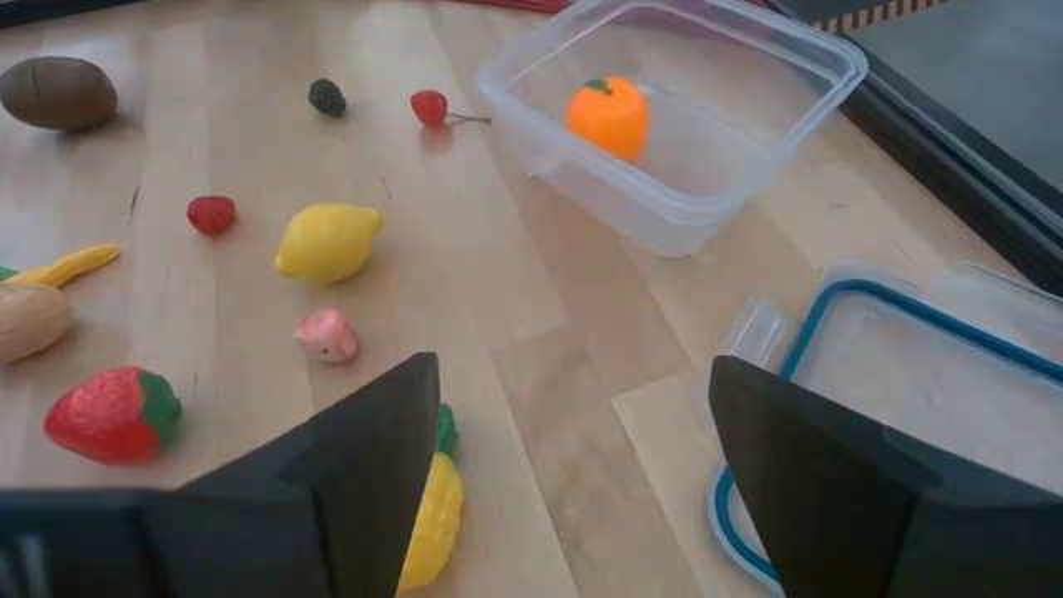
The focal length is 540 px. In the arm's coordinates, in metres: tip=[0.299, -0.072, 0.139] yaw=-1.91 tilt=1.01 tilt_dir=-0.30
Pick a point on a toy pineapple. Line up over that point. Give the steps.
Toy pineapple: pixel (437, 524)
Where the gripper would land: (579, 553)
Error right in the picture ≈ -0.054 m
Error up in the picture ≈ 0.004 m
Picture right, in the arm's axes = (cos(yaw), sin(yaw)) = (cos(-1.91), sin(-1.91)) = (-0.333, -0.943)
Picture up, in the arm's axes = (-sin(yaw), cos(yaw)) = (0.943, -0.333)
Move = error right × picture right + error up × picture up = -0.054 × (-0.333, -0.943) + 0.004 × (0.943, -0.333) = (0.022, 0.050) m
Target = tip + move = (0.299, -0.072) + (0.022, 0.050) = (0.321, -0.022) m
Length of the move = √(0.022² + 0.050²) = 0.055 m
Lined up before the move (within 0.02 m)? 0.055 ≥ 0.02, so no
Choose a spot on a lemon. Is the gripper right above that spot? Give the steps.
Lemon: pixel (329, 233)
Where the gripper would land: (579, 553)
Error right in the picture ≈ -0.126 m
Error up in the picture ≈ 0.151 m
Picture right, in the arm's axes = (cos(yaw), sin(yaw)) = (cos(-1.91), sin(-1.91)) = (-0.333, -0.943)
Picture up, in the arm's axes = (-sin(yaw), cos(yaw)) = (0.943, -0.333)
Move = error right × picture right + error up × picture up = -0.126 × (-0.333, -0.943) + 0.151 × (0.943, -0.333) = (0.184, 0.069) m
Target = tip + move = (0.299, -0.072) + (0.184, 0.069) = (0.483, -0.003) m
Length of the move = √(0.184² + 0.069²) = 0.197 m
Lined up (within 0.02 m)? 0.197 ≥ 0.02, so no
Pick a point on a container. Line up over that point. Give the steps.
Container: pixel (743, 75)
Where the gripper would land: (579, 553)
Error right in the picture ≈ 0.140 m
Error up in the picture ≈ 0.326 m
Picture right, in the arm's axes = (cos(yaw), sin(yaw)) = (cos(-1.91), sin(-1.91)) = (-0.333, -0.943)
Picture up, in the arm's axes = (-sin(yaw), cos(yaw)) = (0.943, -0.333)
Move = error right × picture right + error up × picture up = 0.140 × (-0.333, -0.943) + 0.326 × (0.943, -0.333) = (0.261, -0.241) m
Target = tip + move = (0.299, -0.072) + (0.261, -0.241) = (0.560, -0.313) m
Length of the move = √(0.261² + (-0.241)²) = 0.355 m
Lined up before the move (within 0.02 m)? 0.355 ≥ 0.02, so no
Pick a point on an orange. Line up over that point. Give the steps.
Orange: pixel (607, 118)
Where the gripper would land: (579, 553)
Error right in the picture ≈ 0.027 m
Error up in the picture ≈ 0.224 m
Picture right, in the arm's axes = (cos(yaw), sin(yaw)) = (cos(-1.91), sin(-1.91)) = (-0.333, -0.943)
Picture up, in the arm's axes = (-sin(yaw), cos(yaw)) = (0.943, -0.333)
Move = error right × picture right + error up × picture up = 0.027 × (-0.333, -0.943) + 0.224 × (0.943, -0.333) = (0.202, -0.100) m
Target = tip + move = (0.299, -0.072) + (0.202, -0.100) = (0.501, -0.172) m
Length of the move = √(0.202² + (-0.100)²) = 0.225 m
Lined up before the move (within 0.02 m)? 0.225 ≥ 0.02, so no
